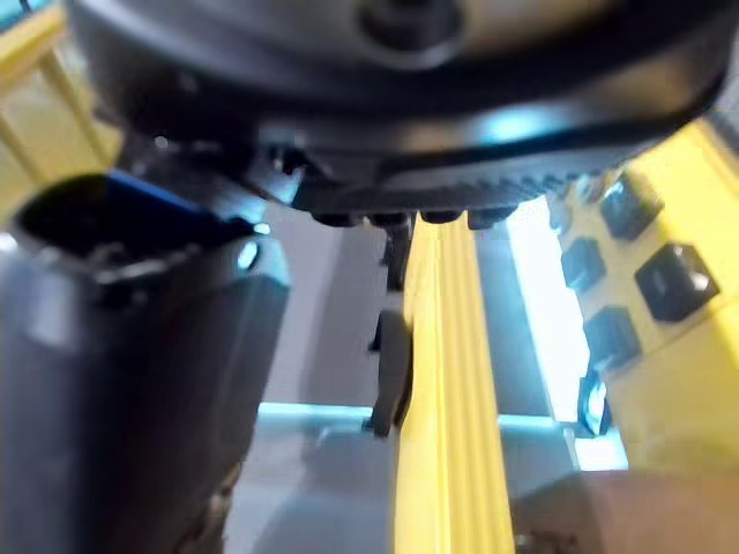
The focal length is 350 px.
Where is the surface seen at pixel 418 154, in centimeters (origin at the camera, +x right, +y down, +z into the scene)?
(0.6, -2.0, 5.4)

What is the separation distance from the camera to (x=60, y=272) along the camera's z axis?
45 mm

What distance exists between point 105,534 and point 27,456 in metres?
0.020

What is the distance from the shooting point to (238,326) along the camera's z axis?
7.0 cm

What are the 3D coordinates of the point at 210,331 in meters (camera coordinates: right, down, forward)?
(-0.030, 0.009, 0.063)

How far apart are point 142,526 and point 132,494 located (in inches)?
0.45

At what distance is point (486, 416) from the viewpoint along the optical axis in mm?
247

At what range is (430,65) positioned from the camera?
0.045 meters

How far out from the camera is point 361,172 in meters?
0.060

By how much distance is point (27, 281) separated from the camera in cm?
4.6

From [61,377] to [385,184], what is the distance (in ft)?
0.192

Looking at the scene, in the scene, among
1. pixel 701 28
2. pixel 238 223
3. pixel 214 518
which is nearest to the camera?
pixel 701 28

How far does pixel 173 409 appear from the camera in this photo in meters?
0.062

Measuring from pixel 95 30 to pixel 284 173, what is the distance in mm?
30

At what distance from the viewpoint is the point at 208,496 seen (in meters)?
0.085

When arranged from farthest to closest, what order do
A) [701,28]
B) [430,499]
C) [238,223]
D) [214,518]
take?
[430,499], [214,518], [238,223], [701,28]

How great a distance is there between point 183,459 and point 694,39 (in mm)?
106

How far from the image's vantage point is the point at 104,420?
5.2 centimetres

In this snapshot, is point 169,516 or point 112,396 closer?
point 112,396

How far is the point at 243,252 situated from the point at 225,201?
1.0cm

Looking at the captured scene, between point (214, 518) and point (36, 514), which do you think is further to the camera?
point (214, 518)

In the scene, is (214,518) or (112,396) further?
(214,518)

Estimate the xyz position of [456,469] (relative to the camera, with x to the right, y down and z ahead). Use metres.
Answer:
(0.052, 0.122, 0.229)
